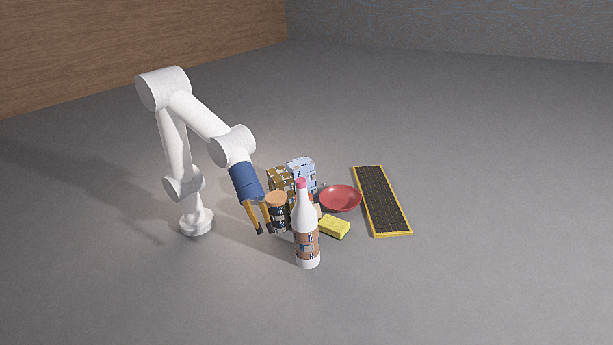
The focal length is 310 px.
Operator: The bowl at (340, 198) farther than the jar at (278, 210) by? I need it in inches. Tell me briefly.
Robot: I'd say 7.8 inches.
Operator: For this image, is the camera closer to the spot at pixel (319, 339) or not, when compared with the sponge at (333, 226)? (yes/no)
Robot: yes
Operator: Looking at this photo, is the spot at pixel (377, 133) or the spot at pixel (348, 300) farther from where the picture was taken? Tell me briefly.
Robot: It would be the spot at pixel (377, 133).
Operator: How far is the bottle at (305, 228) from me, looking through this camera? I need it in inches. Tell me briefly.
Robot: Somewhere near 32.9 inches.
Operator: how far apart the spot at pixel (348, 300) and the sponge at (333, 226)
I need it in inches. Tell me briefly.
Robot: About 10.1 inches apart.
